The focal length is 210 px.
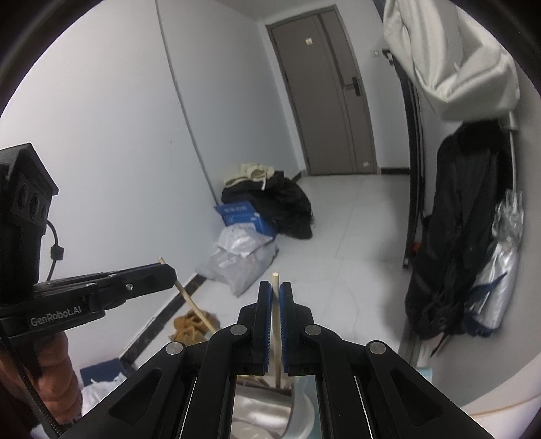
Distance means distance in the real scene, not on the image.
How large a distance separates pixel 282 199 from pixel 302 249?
0.33 metres

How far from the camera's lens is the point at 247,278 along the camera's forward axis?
3.550 ft

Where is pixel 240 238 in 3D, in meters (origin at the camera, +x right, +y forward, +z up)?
(-0.210, 1.245, -0.028)

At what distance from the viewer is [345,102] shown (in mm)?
1792

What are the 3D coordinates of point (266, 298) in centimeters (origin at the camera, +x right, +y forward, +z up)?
(-0.5, 10.0, -3.2)

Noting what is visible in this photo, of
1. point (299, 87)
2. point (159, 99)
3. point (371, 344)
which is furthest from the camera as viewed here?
point (299, 87)

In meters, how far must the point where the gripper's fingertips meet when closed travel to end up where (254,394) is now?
0.14

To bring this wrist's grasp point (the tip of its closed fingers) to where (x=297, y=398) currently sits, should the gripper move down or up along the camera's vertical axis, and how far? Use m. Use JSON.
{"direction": "down", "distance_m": 0.123}

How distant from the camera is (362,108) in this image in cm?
173.7

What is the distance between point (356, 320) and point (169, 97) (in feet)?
5.00

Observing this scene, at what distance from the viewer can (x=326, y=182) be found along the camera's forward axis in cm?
218.7

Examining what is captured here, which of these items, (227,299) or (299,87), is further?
(299,87)

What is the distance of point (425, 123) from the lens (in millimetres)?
665

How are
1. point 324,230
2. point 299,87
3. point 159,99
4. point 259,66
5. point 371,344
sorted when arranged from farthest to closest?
point 299,87 → point 259,66 → point 324,230 → point 159,99 → point 371,344

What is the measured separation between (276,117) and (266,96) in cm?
27.4

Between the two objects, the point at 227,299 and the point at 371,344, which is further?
the point at 227,299

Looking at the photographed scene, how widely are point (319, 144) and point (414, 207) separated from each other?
1769mm

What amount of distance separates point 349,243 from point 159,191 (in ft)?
3.73

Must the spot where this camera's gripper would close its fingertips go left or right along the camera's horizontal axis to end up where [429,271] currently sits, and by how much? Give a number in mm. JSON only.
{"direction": "right", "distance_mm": 264}

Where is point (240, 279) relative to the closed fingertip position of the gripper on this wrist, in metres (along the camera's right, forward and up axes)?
(-0.186, 0.927, -0.198)

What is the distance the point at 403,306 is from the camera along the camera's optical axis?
2.439ft

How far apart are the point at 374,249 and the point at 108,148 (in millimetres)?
1504

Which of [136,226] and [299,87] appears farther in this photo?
[299,87]

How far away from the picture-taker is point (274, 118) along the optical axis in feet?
6.33

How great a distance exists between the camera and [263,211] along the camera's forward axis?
1.24m

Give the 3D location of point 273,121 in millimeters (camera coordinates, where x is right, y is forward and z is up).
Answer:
(-23, 1932, 1160)

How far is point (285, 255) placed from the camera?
1.29 metres
